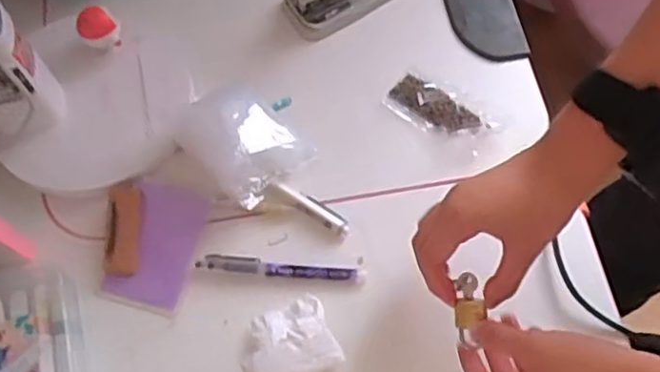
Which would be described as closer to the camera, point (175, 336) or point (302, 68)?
point (175, 336)

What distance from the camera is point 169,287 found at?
0.498 metres

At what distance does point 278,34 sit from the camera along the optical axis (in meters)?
0.579

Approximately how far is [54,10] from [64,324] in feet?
1.030

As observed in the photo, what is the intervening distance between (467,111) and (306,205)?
16.2cm

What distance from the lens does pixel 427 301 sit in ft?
1.595

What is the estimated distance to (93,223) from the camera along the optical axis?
0.518 metres

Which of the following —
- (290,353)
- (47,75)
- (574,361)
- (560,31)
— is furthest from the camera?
(560,31)

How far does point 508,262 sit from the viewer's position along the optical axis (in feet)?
1.344

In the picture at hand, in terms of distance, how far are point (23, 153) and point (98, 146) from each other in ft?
0.187

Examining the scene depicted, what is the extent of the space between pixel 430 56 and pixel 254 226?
0.222 meters

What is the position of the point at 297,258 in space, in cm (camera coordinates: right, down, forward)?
(-2.6, 5.7, 50.5)

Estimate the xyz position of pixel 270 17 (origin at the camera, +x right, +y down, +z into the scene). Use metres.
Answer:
(-0.054, -0.155, 0.588)

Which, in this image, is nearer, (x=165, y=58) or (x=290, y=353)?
(x=290, y=353)

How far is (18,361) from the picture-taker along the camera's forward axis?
0.442m

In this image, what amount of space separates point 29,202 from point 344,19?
1.023 ft

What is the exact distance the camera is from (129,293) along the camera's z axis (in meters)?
0.490

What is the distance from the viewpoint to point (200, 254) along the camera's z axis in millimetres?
510

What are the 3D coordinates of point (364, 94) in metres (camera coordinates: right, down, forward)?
(0.030, -0.079, 0.554)

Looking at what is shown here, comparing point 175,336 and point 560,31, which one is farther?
point 560,31

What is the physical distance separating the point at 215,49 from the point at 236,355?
264mm

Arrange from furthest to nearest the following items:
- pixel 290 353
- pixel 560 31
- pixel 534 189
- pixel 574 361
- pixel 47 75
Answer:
pixel 560 31, pixel 47 75, pixel 290 353, pixel 534 189, pixel 574 361

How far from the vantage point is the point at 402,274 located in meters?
0.493
